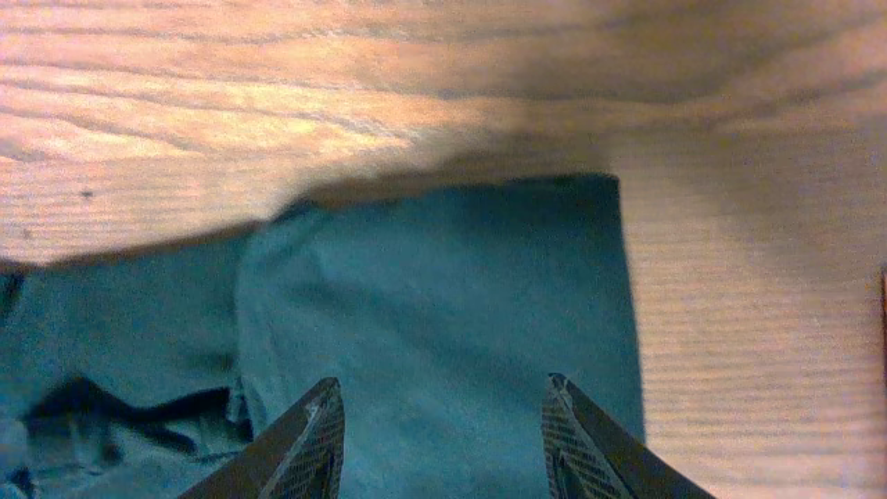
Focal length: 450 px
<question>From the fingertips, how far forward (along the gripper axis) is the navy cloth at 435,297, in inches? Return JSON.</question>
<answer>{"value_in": 4.3}</answer>
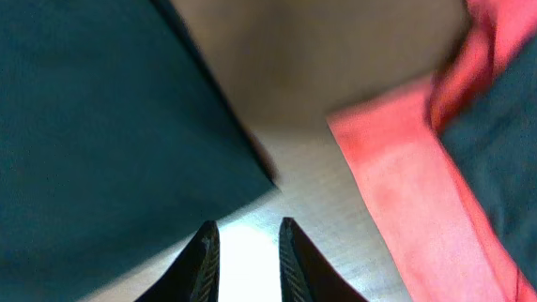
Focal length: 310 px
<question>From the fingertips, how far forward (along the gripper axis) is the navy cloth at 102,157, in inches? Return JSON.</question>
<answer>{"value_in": 3.1}</answer>
